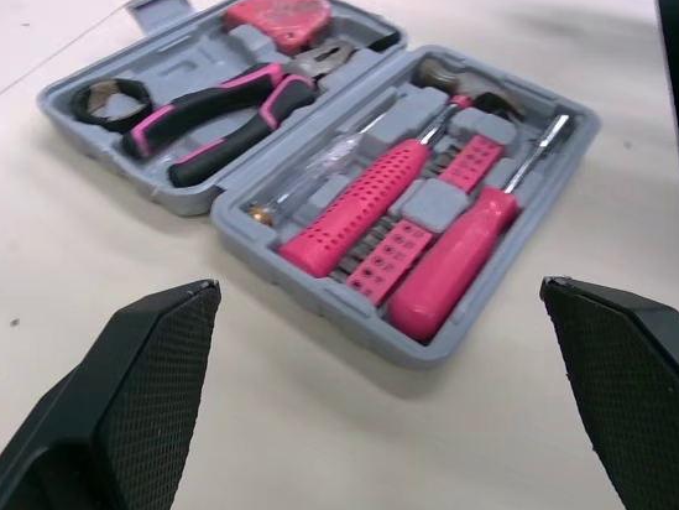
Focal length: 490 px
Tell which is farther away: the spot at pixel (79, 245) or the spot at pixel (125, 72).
Farther: the spot at pixel (125, 72)
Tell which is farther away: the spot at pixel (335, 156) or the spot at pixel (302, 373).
Farther: the spot at pixel (335, 156)
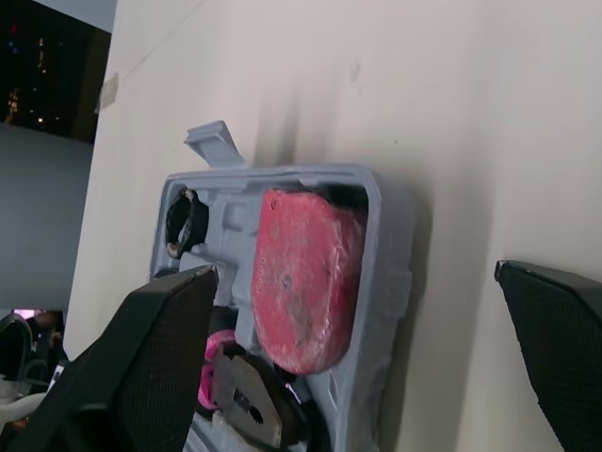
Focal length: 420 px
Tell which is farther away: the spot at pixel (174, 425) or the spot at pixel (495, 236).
Farther: the spot at pixel (495, 236)
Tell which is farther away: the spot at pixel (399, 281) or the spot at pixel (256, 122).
Farther: the spot at pixel (256, 122)
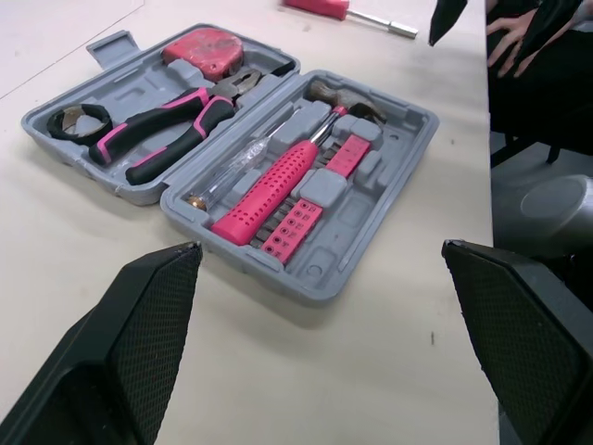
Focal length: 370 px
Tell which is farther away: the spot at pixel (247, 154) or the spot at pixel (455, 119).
Farther: the spot at pixel (455, 119)
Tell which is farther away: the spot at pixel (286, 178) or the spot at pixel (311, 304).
Farther: the spot at pixel (286, 178)
